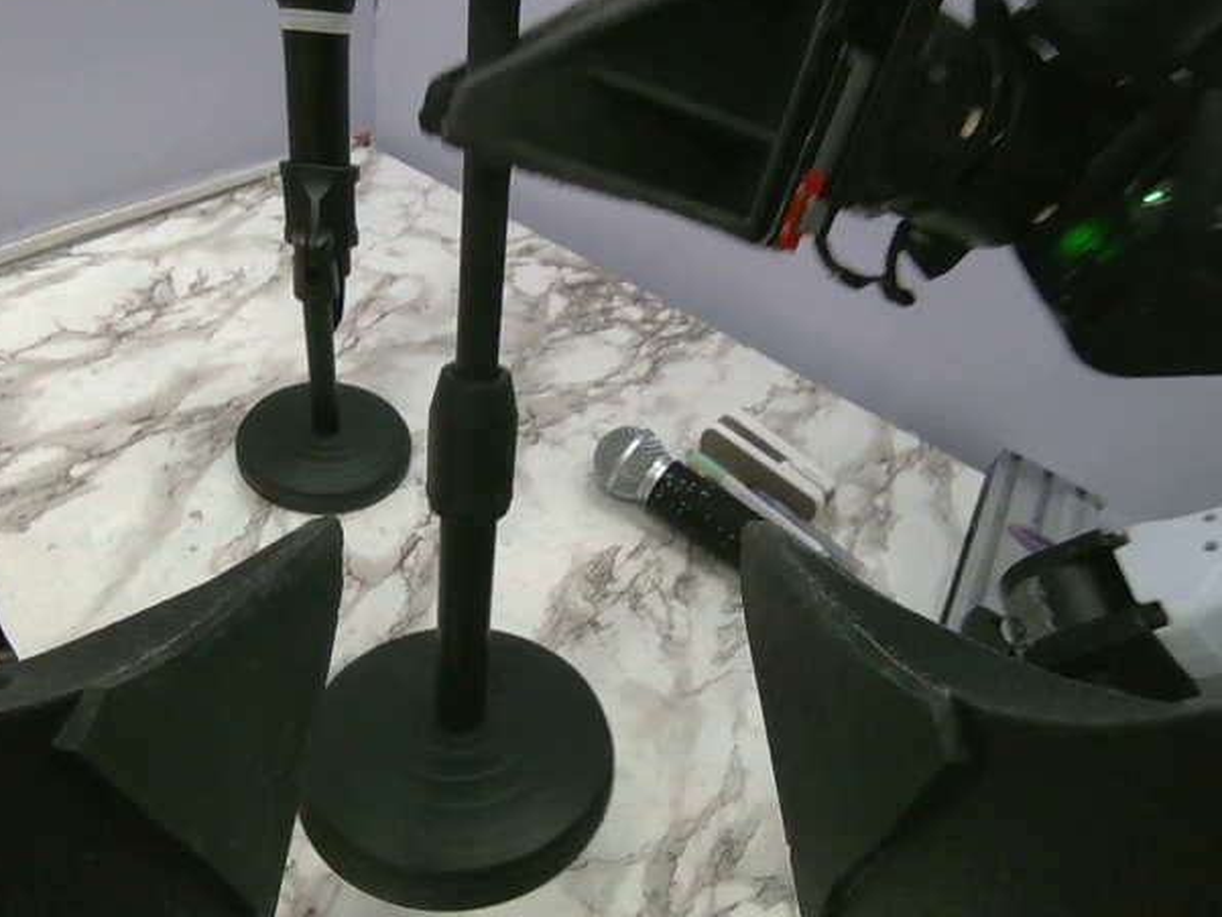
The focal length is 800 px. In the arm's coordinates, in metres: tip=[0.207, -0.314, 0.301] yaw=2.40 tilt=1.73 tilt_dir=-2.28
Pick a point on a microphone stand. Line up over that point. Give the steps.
Microphone stand: pixel (324, 448)
Going straight down, the gripper lands at: (455, 840)
Offset right in the image ≈ -0.103 m
Offset up in the image ≈ 0.285 m
Image right, in the arm's axes = (cos(yaw), sin(yaw)) = (cos(2.40), sin(2.40)) = (-0.737, 0.675)
Image up, in the arm's axes = (-sin(yaw), cos(yaw)) = (-0.675, -0.737)
Move = offset right × image right + offset up × image up = -0.103 × (-0.737, 0.675) + 0.285 × (-0.675, -0.737) = (-0.116, -0.280) m
New position = tip + move = (0.207, -0.314) + (-0.116, -0.280) = (0.091, -0.594) m
Distance to move = √((-0.116)² + (-0.280)²) = 0.303 m
Already lined up (within 0.02 m)? 0.303 ≥ 0.02, so no
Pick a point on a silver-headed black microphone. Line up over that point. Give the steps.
Silver-headed black microphone: pixel (637, 468)
Going straight down, the gripper lands at: (455, 840)
Offset right in the image ≈ 0.101 m
Offset up in the image ≈ 0.291 m
Image right, in the arm's axes = (cos(yaw), sin(yaw)) = (cos(2.40), sin(2.40)) = (-0.737, 0.675)
Image up, in the arm's axes = (-sin(yaw), cos(yaw)) = (-0.675, -0.737)
Move = offset right × image right + offset up × image up = 0.101 × (-0.737, 0.675) + 0.291 × (-0.675, -0.737) = (-0.271, -0.146) m
New position = tip + move = (0.207, -0.314) + (-0.271, -0.146) = (-0.064, -0.460) m
Distance to move = √((-0.271)² + (-0.146)²) = 0.308 m
Already lined up (within 0.02 m)? 0.308 ≥ 0.02, so no
